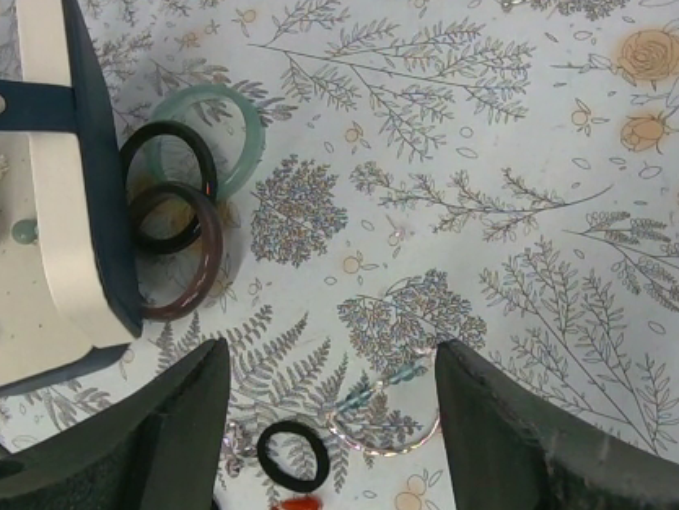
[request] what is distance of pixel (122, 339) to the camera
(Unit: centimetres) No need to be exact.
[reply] approx. 31 centimetres
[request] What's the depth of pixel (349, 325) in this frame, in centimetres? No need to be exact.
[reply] approx. 33 centimetres
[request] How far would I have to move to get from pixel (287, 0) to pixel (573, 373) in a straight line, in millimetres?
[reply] approx. 265 millimetres
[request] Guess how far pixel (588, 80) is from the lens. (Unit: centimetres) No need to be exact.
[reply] approx. 32 centimetres
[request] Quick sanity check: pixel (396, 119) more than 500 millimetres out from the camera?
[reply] no
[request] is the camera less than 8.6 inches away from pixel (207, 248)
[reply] no
